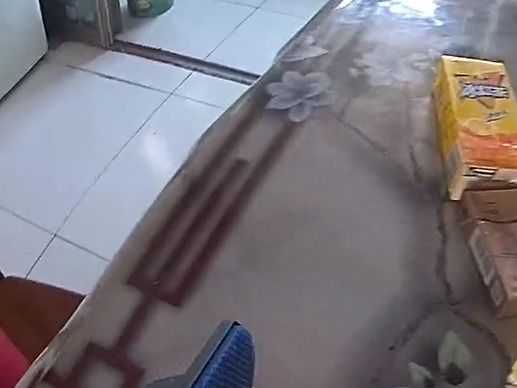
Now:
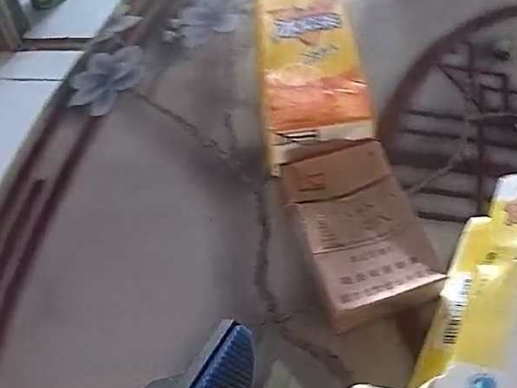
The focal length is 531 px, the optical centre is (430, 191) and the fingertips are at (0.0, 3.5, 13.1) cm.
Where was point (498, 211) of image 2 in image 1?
out of view
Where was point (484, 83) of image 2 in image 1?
out of view
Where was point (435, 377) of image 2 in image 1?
out of view
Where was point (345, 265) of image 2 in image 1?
[513, 268]
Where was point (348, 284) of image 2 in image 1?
[516, 280]
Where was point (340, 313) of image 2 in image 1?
[509, 299]
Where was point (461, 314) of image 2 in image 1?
out of view
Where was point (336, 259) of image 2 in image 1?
[507, 263]
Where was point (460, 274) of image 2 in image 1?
out of view
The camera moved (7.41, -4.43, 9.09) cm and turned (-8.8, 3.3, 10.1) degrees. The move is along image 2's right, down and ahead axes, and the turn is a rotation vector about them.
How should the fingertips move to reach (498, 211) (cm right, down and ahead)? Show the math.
In image 1: out of view, so can't triangulate
Depth ~ 23.7 cm
Right of the camera = (x - centre x) * depth / focal length = (498 - 430) * 23.7 / 531 = 3.0 cm
Down from the camera = (y - centre y) * depth / focal length = (211 - 191) * 23.7 / 531 = 0.9 cm
Offset = (right, down, depth) - fingertips = (3.0, 0.9, 23.7) - (0.0, 3.5, 13.1) = (3.0, -2.6, 10.6) cm
Between the fingers? no
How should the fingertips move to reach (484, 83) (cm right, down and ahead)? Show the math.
In image 1: out of view, so can't triangulate
Depth ~ 35.1 cm
Right of the camera ~ 3.7 cm
Down from the camera ~ -7.3 cm
Offset = (right, down, depth) - fingertips = (3.7, -7.3, 35.1) - (0.0, 3.5, 13.1) = (3.7, -10.8, 22.0) cm
Between the fingers? no
